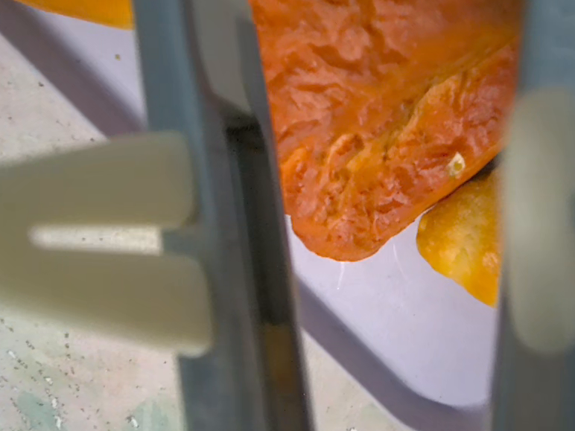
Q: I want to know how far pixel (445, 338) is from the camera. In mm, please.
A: Pixel (445, 338) sits about 197 mm away.
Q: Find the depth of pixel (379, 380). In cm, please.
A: About 20.8 cm from the camera.
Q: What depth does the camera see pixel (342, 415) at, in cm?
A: It's about 22.9 cm away.
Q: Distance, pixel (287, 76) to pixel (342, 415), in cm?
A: Somewhere around 15.6 cm.
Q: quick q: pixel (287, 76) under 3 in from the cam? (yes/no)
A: no
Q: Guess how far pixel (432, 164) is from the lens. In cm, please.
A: 14.9 cm.
